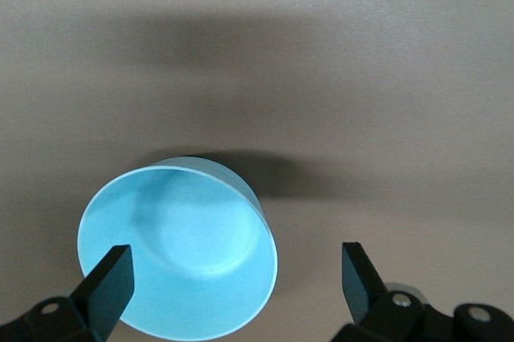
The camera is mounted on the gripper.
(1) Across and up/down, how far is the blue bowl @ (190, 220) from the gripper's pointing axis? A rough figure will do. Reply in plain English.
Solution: Aligning the claw with the blue bowl @ (190, 220) in the gripper's frame takes 4 cm to the left and 2 cm down.
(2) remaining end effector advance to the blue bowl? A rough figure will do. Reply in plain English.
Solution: Projected onto the approach axis, the distance from the fingertips to the blue bowl comes to 9 cm.
